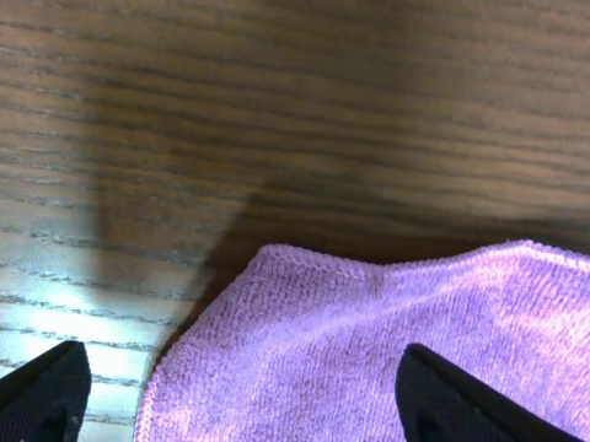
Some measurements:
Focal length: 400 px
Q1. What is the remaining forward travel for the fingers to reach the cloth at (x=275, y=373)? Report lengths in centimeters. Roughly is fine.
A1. 3 centimeters.

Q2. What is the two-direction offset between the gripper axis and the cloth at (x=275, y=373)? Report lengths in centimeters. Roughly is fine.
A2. Right: 1 centimeter and down: 4 centimeters.

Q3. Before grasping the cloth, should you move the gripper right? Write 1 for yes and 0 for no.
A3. 1

